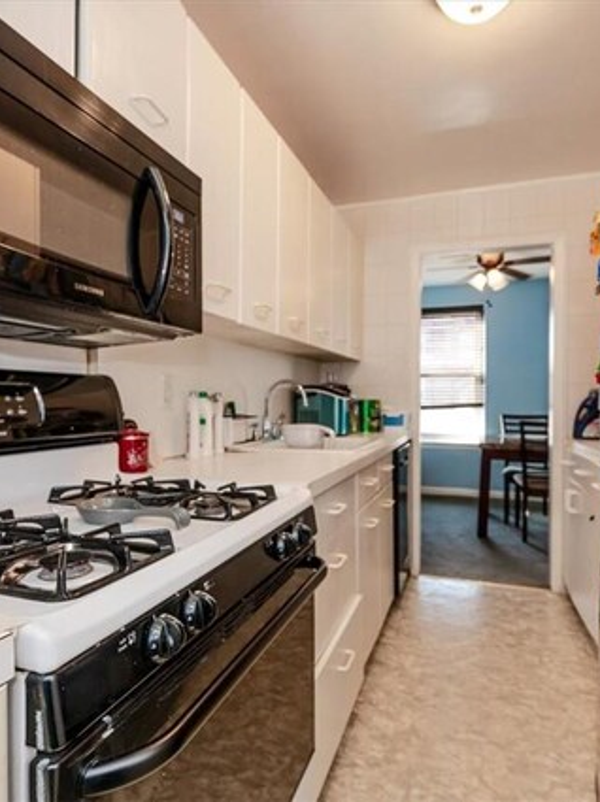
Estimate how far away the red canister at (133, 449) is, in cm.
140.2
